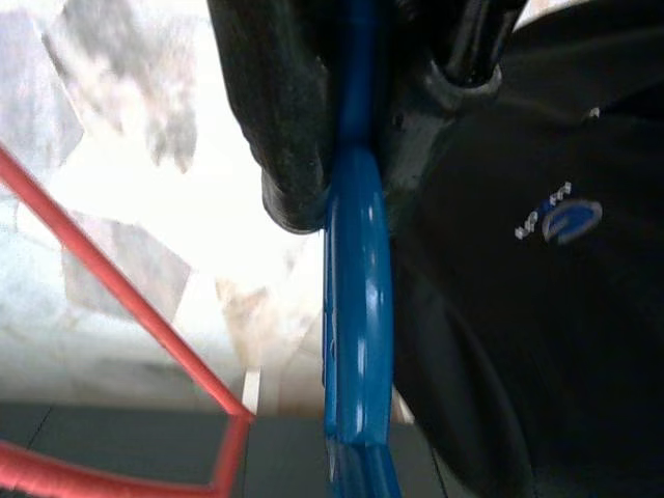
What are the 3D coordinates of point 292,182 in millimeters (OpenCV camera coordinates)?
(-7, -12, 70)

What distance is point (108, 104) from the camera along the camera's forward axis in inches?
29.43

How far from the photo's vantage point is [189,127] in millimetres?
780

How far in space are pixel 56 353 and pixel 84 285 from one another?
0.737 feet

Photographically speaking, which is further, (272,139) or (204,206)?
(204,206)

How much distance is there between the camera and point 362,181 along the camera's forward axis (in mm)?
63

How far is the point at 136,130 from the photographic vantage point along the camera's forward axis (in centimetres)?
77.5

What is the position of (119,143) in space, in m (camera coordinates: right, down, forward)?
(-0.403, -0.213, 0.786)

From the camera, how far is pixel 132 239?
88.5cm

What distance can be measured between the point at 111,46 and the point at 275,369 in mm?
804

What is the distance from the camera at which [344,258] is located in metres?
0.06

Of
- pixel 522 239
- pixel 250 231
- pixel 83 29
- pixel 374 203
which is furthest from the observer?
pixel 250 231

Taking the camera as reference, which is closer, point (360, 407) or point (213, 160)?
point (360, 407)

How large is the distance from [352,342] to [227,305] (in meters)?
0.96

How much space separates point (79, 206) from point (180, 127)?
0.910ft

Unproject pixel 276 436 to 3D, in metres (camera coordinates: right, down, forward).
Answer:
(-0.110, 0.365, 0.829)

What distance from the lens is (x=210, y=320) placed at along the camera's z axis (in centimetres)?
100.2

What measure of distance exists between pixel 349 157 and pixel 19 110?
916 mm

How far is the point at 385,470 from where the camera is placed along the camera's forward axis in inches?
2.36

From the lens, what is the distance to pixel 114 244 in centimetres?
88.8

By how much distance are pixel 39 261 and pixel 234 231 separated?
1.414 ft

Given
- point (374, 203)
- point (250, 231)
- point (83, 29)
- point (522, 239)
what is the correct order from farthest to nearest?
point (250, 231)
point (83, 29)
point (522, 239)
point (374, 203)
